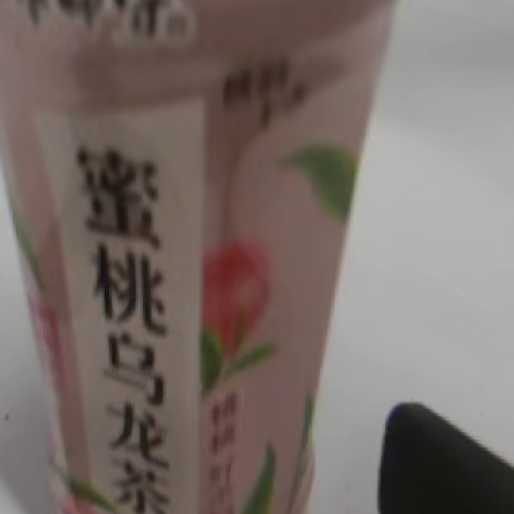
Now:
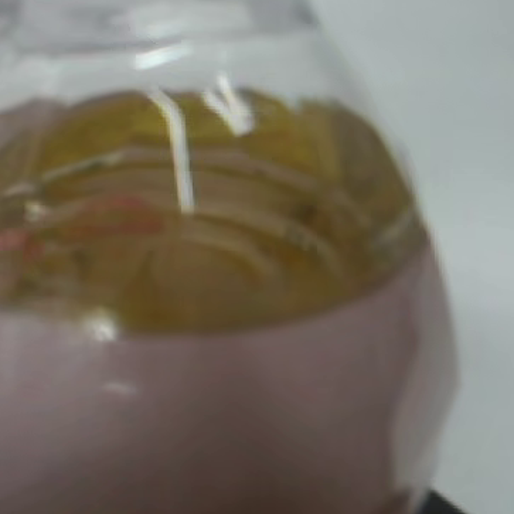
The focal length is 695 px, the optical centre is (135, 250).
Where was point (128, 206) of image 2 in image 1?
hidden
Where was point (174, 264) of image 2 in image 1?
hidden
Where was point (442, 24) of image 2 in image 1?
[488, 67]
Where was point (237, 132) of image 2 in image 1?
hidden
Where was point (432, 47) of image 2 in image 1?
[474, 80]
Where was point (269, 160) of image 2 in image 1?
hidden
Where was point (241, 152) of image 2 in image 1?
hidden
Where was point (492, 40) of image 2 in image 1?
out of view
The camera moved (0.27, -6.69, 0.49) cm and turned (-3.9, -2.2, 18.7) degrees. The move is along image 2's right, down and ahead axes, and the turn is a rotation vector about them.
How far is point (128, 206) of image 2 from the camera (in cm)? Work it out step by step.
Match in image 1: hidden, so can't triangulate
Depth by eye ≈ 35.5 cm
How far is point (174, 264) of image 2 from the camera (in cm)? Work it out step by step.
Match in image 1: hidden, so can't triangulate
Depth by eye ≈ 33.1 cm
